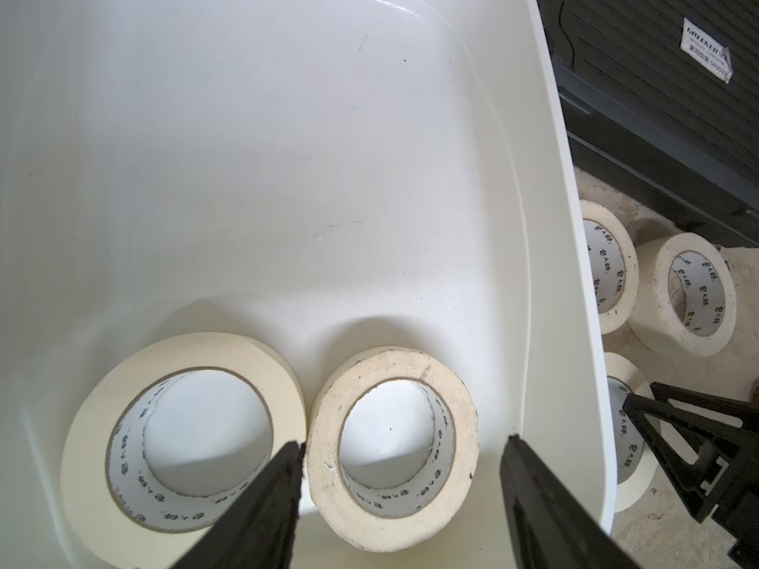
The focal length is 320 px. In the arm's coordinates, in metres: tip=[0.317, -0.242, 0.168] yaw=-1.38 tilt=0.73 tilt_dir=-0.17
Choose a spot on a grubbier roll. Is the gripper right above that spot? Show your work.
Grubbier roll: at (393, 364)
Going straight down, the gripper lands at: (354, 401)
Offset right in the picture ≈ 0.025 m
Offset up in the picture ≈ 0.022 m
Picture right, in the arm's axes = (cos(yaw), sin(yaw)) = (cos(-1.38), sin(-1.38)) = (0.190, -0.982)
Picture up, in the arm's axes = (-sin(yaw), cos(yaw)) = (0.982, 0.190)
Move = offset right × picture right + offset up × picture up = 0.025 × (0.190, -0.982) + 0.022 × (0.982, 0.190) = (0.026, -0.020) m
Goal = tip + move = (0.317, -0.242) + (0.026, -0.020) = (0.343, -0.262) m
Distance to move = √(0.026² + (-0.020)²) = 0.033 m
Lined up (within 0.02 m)? 0.033 ≥ 0.02, so no
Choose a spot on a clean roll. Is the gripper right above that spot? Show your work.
Clean roll: at (182, 352)
Going straight down, the gripper lands at: (354, 401)
Offset right in the picture ≈ -0.099 m
Offset up in the picture ≈ 0.030 m
Picture right, in the arm's axes = (cos(yaw), sin(yaw)) = (cos(-1.38), sin(-1.38)) = (0.190, -0.982)
Picture up, in the arm's axes = (-sin(yaw), cos(yaw)) = (0.982, 0.190)
Move = offset right × picture right + offset up × picture up = -0.099 × (0.190, -0.982) + 0.030 × (0.982, 0.190) = (0.011, 0.103) m
Goal = tip + move = (0.317, -0.242) + (0.011, 0.103) = (0.328, -0.139) m
Distance to move = √(0.011² + 0.103²) = 0.104 m
Lined up (within 0.02 m)? 0.104 ≥ 0.02, so no
